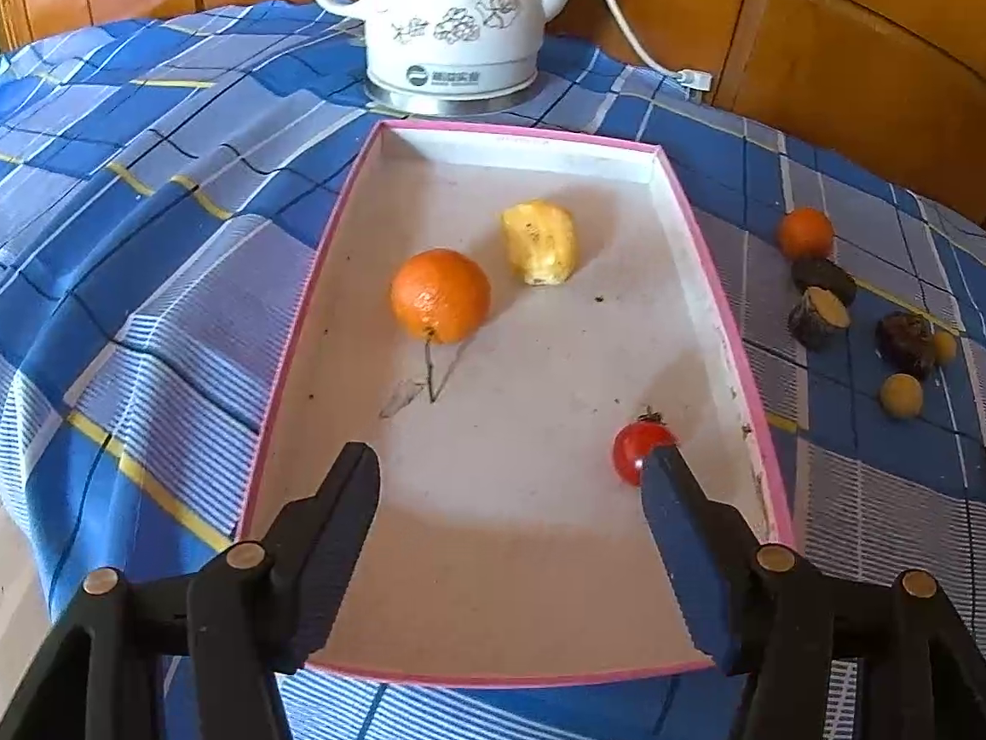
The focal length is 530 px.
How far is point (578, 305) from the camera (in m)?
0.26
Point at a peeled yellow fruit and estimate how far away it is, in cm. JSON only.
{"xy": [538, 229], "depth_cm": 26.0}
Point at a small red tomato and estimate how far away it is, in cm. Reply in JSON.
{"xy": [647, 433], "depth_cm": 18.9}
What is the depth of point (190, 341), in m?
0.21
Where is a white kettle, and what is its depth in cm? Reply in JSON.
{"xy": [458, 2], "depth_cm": 33.0}
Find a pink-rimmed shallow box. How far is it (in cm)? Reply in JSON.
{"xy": [510, 560], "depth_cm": 17.5}
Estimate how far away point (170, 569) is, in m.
0.15
